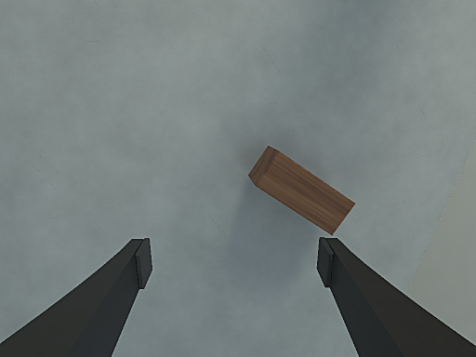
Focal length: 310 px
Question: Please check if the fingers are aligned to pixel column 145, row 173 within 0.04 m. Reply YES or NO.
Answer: NO

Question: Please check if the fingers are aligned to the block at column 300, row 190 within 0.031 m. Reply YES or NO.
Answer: NO

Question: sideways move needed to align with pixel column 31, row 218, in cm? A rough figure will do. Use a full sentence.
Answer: To line the gripper up with pixel column 31, row 218, it needs to move 20 cm left.

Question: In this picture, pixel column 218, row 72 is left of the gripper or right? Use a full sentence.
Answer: In the photo, pixel column 218, row 72 is found to the left of the gripper.

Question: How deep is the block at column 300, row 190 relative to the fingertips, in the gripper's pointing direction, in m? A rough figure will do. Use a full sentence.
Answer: The approach depth from the fingertips to the block at column 300, row 190 is about 0.13 m.

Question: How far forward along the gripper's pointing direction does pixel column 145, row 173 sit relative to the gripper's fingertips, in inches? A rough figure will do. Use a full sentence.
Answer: Projected onto the approach axis, the distance from the fingertips to pixel column 145, row 173 comes to 7 in.

